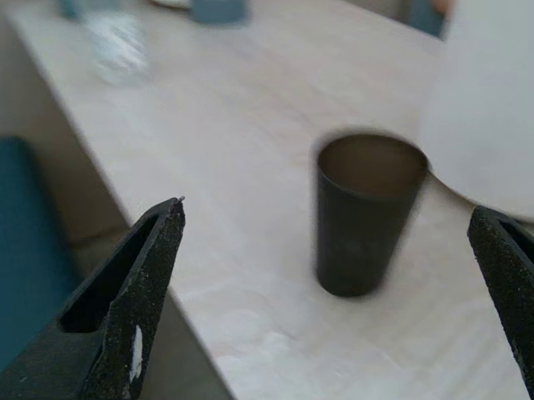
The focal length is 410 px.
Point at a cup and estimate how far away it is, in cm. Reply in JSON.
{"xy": [371, 163], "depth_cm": 30.2}
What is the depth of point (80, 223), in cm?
149.0
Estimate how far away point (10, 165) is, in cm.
103.1
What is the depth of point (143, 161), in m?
0.487
